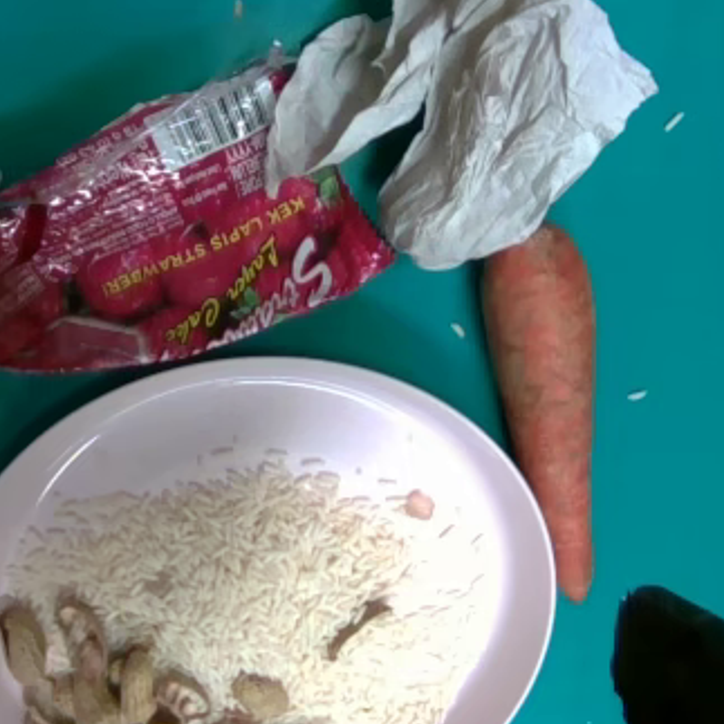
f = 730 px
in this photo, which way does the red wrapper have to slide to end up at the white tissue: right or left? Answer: right
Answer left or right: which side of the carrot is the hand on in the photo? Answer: left
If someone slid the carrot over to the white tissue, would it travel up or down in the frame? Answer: up
